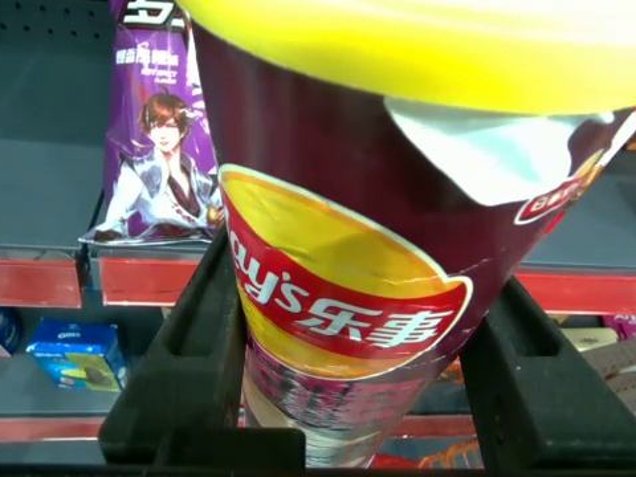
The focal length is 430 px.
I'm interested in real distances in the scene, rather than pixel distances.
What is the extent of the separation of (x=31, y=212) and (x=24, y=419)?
16.33 inches

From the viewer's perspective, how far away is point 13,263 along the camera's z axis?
0.33 meters

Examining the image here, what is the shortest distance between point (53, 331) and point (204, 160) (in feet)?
1.39

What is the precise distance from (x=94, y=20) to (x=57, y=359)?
0.43 metres

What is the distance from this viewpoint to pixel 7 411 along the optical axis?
0.61 meters

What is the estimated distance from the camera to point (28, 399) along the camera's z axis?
619 mm

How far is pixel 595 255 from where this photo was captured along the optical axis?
41.3cm

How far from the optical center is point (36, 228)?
0.34m

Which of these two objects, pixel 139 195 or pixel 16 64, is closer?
pixel 139 195

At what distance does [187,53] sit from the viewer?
289 millimetres

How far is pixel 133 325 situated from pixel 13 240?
330 mm

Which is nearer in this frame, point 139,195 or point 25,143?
point 139,195

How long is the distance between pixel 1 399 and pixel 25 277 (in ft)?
1.36

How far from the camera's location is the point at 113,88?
11.75 inches

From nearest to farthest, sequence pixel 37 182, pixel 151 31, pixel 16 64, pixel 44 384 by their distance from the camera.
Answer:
pixel 151 31 → pixel 37 182 → pixel 16 64 → pixel 44 384

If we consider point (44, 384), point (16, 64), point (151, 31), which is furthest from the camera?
point (44, 384)

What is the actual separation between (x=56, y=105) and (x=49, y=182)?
0.354ft

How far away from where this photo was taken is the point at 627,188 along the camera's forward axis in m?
0.47

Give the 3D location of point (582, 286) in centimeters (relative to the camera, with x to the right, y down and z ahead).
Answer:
(25.0, 4.6, 40.7)

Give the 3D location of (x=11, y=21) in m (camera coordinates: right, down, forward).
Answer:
(-0.342, -0.242, 0.475)

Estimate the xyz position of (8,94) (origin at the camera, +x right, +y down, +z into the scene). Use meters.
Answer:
(-0.315, -0.147, 0.435)

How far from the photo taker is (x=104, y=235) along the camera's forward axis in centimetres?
32.8
